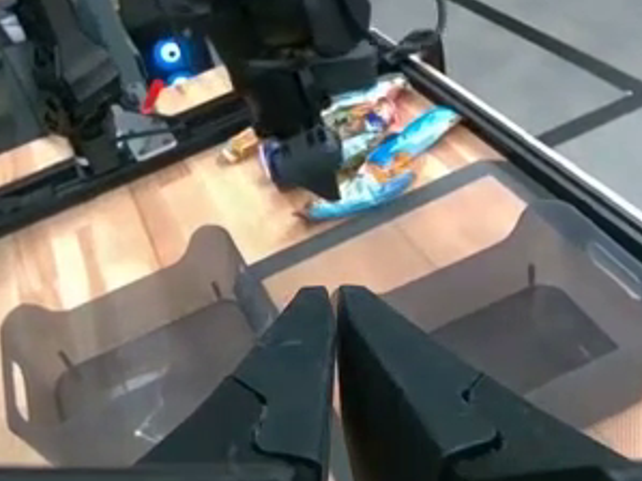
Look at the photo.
The point at (621, 155) has a depth from the camera of 1.95m.
Measured in 3D, the distance from the point at (447, 155) to the point at (621, 155) is 1.42m.
The estimated depth of the point at (110, 460) from the camera is 0.52m.
